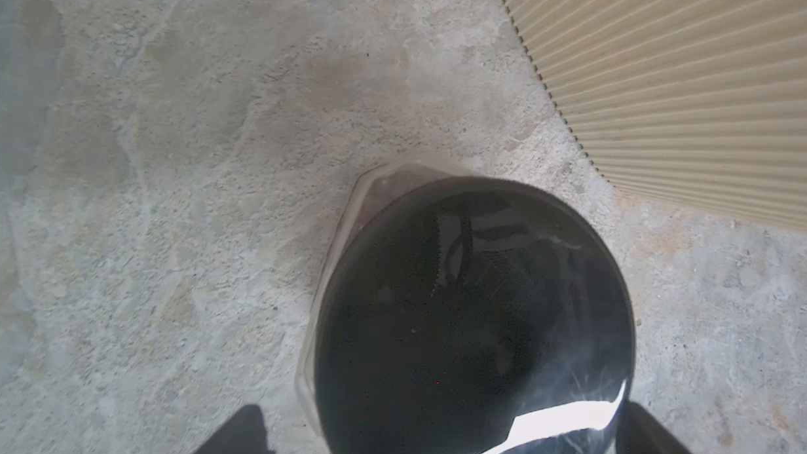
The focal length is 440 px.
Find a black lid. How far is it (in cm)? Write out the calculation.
Position in the image: (473, 362)
Opposite edges: (317, 348), (633, 366)
Size in pixels = √((633 − 317)² + (366 − 348)²) = 317 px
Real size ≈ 7.3 cm
Distance from the camera = focal length × real size / size in pixels = 440 × 7.3 / 317 = 10.1 cm
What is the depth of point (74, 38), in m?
0.18
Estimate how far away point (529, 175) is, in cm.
23.2
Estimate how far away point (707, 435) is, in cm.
26.2
